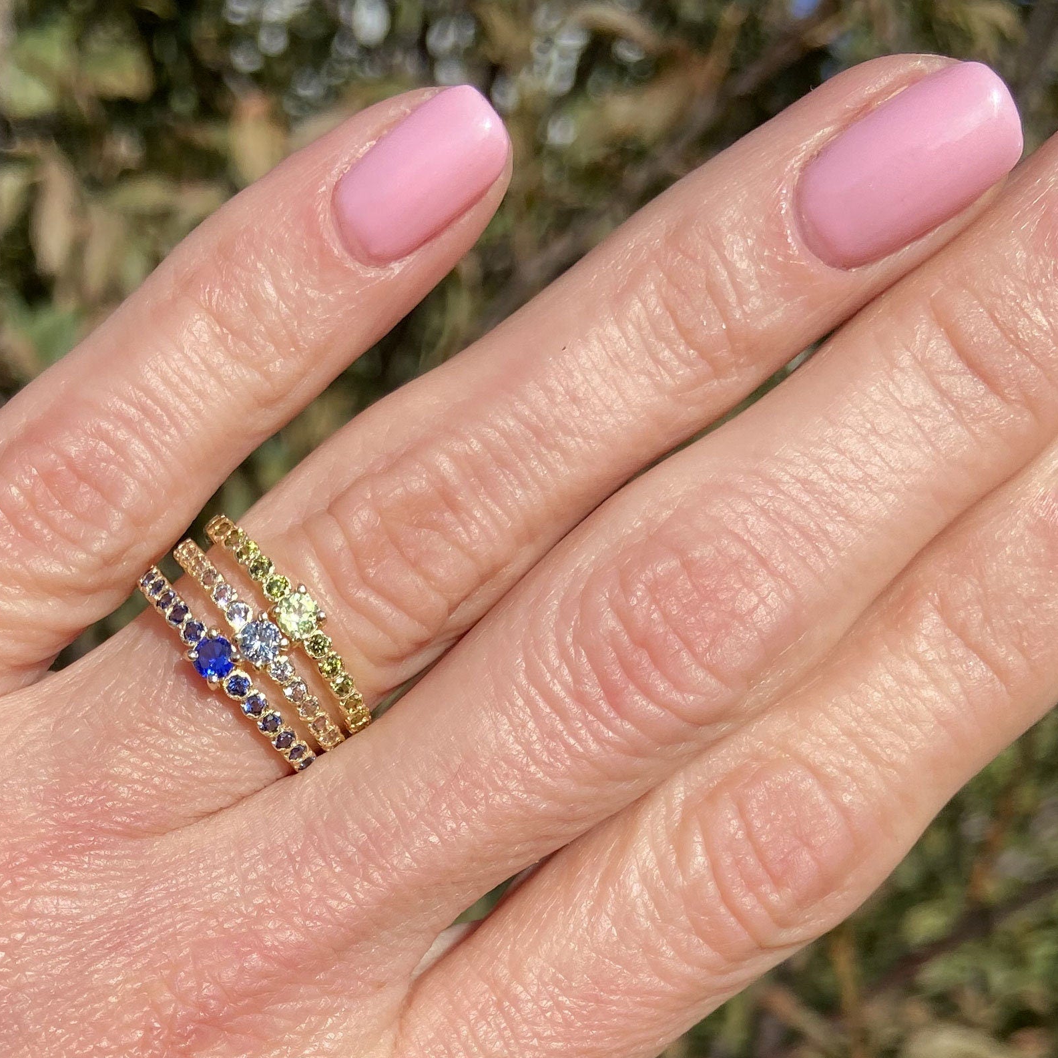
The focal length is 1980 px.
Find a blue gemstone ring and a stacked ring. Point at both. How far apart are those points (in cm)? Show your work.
Blue gemstone ring: pixel (223, 667), depth ~ 14.7 cm
Stacked ring: pixel (293, 616), depth ~ 14.7 cm
Difference across the image ~ 0.6 cm
Depth difference = 14.7 - 14.7 = 0.0 cm
Straight-line distance = sqrt(difference across the image**2 + depth difference**2) = sqrt(0.6**2 + 0.0**2) = 0.6 cm
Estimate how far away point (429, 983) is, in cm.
15.5
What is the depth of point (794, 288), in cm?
14.5
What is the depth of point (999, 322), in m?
0.142
